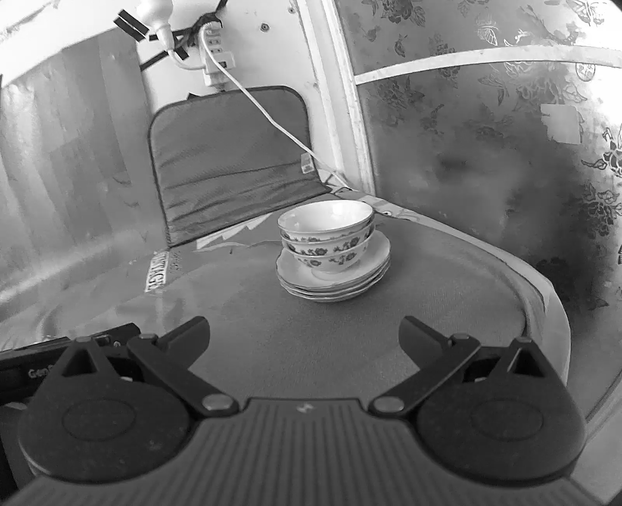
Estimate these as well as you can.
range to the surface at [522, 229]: 37.1 cm.
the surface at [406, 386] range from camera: 6.1 cm.
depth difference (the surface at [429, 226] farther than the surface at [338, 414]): 28.3 cm.
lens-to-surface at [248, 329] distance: 26.6 cm.
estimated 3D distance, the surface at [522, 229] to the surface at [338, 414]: 47.8 cm.
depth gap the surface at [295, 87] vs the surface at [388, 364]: 43.8 cm.
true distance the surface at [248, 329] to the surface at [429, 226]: 24.4 cm.
